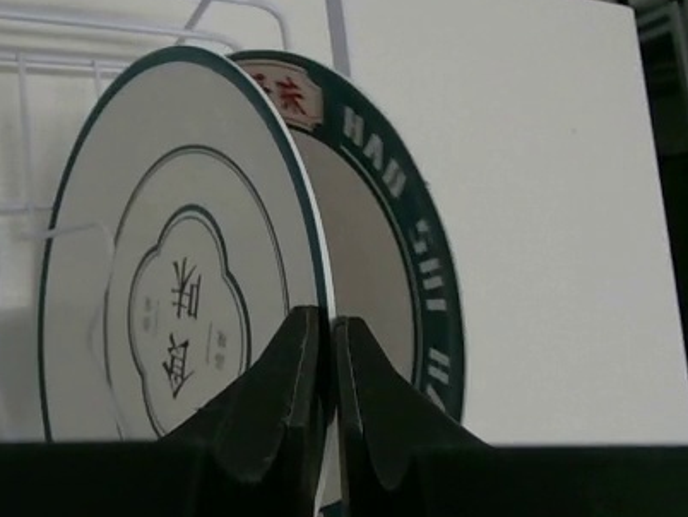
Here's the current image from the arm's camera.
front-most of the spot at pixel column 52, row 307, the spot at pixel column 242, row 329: spot at pixel column 242, row 329
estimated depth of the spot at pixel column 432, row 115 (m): 0.410
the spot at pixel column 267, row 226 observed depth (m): 0.165
